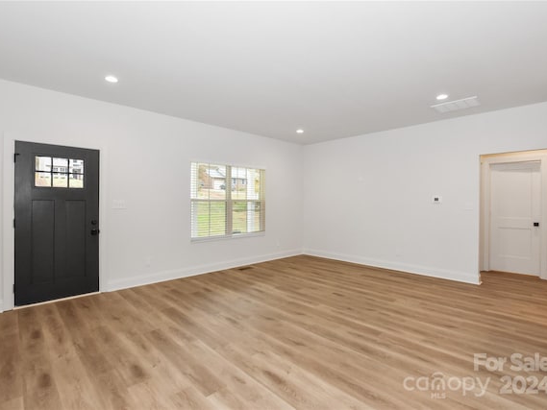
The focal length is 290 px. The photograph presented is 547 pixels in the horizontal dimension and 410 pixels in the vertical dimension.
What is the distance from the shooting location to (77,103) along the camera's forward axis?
13.0 feet

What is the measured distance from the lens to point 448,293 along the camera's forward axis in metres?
4.37

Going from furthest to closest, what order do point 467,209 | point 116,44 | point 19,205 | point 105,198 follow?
point 467,209 > point 105,198 > point 19,205 > point 116,44

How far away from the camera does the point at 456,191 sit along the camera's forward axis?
5157mm

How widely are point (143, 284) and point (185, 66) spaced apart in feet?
11.0

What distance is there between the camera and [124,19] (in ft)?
7.49

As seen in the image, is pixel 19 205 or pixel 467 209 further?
pixel 467 209

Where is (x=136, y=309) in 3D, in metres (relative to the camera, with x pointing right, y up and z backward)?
(-1.71, -1.31, -3.54)

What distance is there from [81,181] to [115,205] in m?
0.55

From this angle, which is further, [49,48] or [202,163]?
[202,163]

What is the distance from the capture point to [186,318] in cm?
331

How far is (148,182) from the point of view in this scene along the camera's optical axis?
4.67m

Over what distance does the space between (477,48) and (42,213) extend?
17.4 feet

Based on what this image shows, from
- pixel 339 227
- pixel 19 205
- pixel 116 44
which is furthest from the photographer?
pixel 339 227

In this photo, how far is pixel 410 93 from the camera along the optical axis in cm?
392

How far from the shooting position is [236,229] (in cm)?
608

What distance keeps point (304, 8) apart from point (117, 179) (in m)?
3.57

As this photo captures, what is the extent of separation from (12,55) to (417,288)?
19.5ft

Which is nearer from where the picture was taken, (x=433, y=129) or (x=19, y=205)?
(x=19, y=205)

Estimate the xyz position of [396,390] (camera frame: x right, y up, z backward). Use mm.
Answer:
(883, -1336, -2090)

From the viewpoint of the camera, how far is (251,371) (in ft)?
7.55

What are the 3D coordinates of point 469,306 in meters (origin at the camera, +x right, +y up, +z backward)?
(2.55, -1.33, -3.81)

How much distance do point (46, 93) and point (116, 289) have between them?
2890 millimetres
